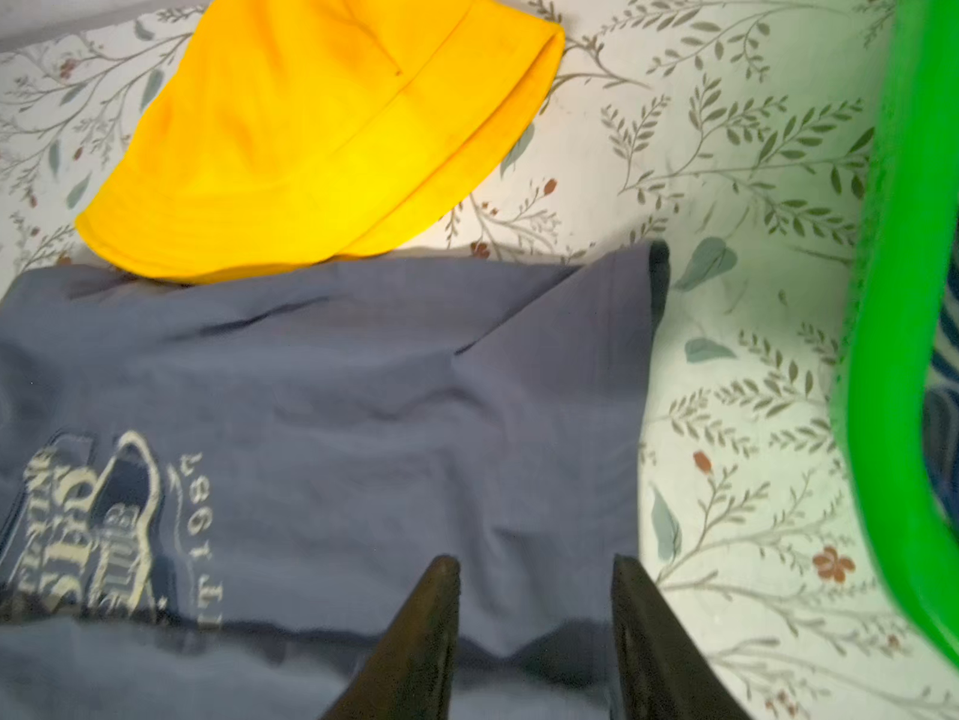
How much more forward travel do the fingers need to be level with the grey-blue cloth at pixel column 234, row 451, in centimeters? That'd be 13.2 cm.
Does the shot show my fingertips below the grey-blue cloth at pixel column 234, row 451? Yes.
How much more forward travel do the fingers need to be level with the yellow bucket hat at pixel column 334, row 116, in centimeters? That'd be 19.3 cm.
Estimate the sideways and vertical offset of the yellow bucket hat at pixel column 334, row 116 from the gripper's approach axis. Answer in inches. In the gripper's frame, pointing the fingers straight at the yellow bucket hat at pixel column 334, row 116 calls for a shift of 4.5 in left and 3.9 in up.
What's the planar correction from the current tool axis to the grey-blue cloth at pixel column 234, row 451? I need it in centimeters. In the gripper's own frame, pointing the fingers straight at the grey-blue cloth at pixel column 234, row 451 calls for a shift of 18.6 cm left and 7.2 cm down.
